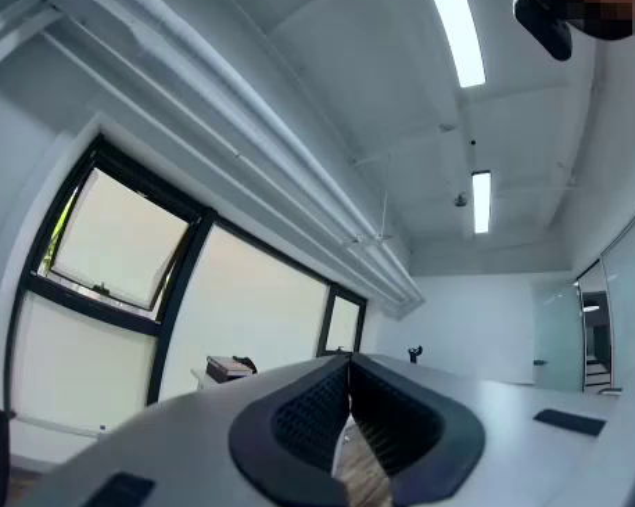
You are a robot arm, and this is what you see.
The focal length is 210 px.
Operator: Tell me the distance from the viewpoint to the spot at pixel (340, 166). Use feet. Answer in a sentence.
Robot: Looking through the camera, the spot at pixel (340, 166) is about 7 feet away.
Operator: Is the spot at pixel (154, 291) at less than 7 feet from the camera? True or false?
Robot: true
Operator: Say the depth of the spot at pixel (168, 302). Use feet. Answer in a sentence.
Robot: From the look of it, the spot at pixel (168, 302) is 4 feet from the camera.
Operator: I'm trying to figure out how much farther back the spot at pixel (416, 294) is than the spot at pixel (254, 280). Any idea in feet? Answer in a sentence.
Robot: The spot at pixel (416, 294) sits deeper in the scene than the spot at pixel (254, 280), by 5 feet.
Operator: In this picture, how far from the camera is the spot at pixel (261, 319) in feet? Answer in a sentence.
Robot: The spot at pixel (261, 319) sits 6 feet from the camera.
Operator: Compute the depth of the spot at pixel (452, 227) in camera coordinates. Use feet. Answer in a sentence.
Robot: The spot at pixel (452, 227) is at a depth of 11 feet.
